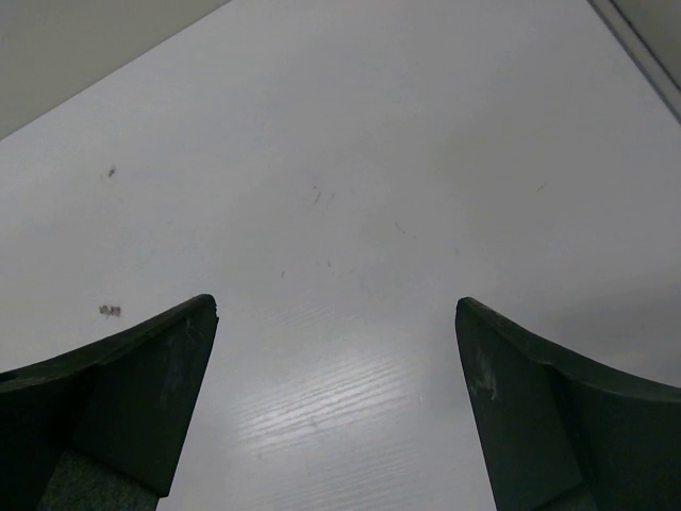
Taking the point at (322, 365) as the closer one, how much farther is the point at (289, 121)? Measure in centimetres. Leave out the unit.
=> 7.3
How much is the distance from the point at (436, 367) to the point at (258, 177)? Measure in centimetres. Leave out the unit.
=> 25.5
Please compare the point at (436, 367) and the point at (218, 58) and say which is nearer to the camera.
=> point at (436, 367)
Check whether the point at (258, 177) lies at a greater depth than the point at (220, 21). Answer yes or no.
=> no
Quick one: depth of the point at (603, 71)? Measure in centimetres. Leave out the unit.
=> 35.0
